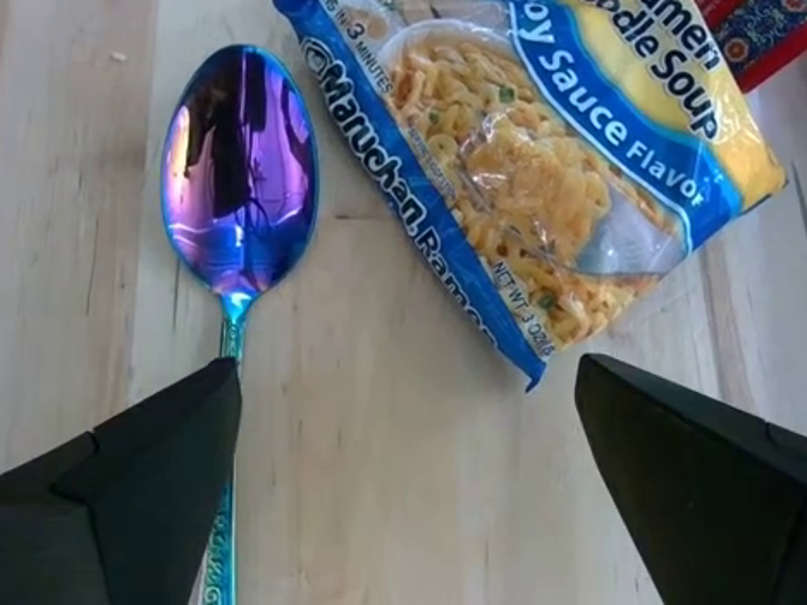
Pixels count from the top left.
Prompt: What is the distance between the camera and the iridescent purple spoon?
A) 29 centimetres B) 7 centimetres C) 15 centimetres D) 56 centimetres
Response: C) 15 centimetres

Prompt: Tell me how far the end effector's fingertips are from the ramen noodle packet at x=539, y=112.
A) 9 centimetres B) 16 centimetres C) 5 centimetres
Response: A) 9 centimetres

Prompt: Align with the iridescent purple spoon: left or right?
A) right B) left
Response: B) left

